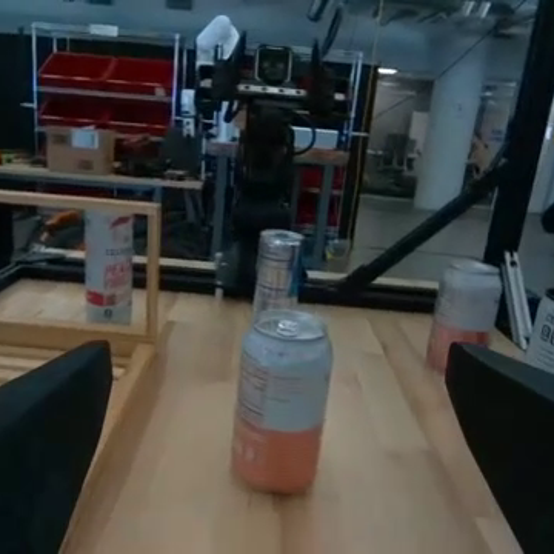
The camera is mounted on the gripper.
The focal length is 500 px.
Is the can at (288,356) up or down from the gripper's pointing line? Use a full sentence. For pointing at the can at (288,356), the required vertical shift in the tool frame is down.
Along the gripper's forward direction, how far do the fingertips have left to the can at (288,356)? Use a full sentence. The approach-axis offset between the TCP and the can at (288,356) is 19.1 centimeters.
